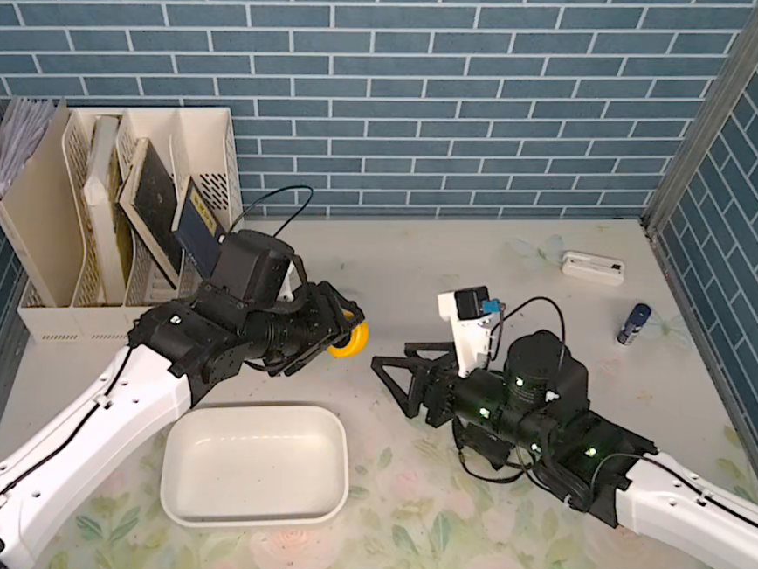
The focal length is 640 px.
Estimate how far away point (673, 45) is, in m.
1.003
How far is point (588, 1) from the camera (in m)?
0.940
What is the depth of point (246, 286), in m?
0.579
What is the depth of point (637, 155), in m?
1.172
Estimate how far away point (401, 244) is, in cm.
120.6
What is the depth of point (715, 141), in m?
1.095
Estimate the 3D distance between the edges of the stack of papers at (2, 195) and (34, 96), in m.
0.202
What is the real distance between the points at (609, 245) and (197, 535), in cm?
89.1
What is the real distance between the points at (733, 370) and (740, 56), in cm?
49.6
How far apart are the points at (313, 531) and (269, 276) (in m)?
0.436
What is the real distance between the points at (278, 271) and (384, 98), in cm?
57.0
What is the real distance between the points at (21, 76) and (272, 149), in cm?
42.1
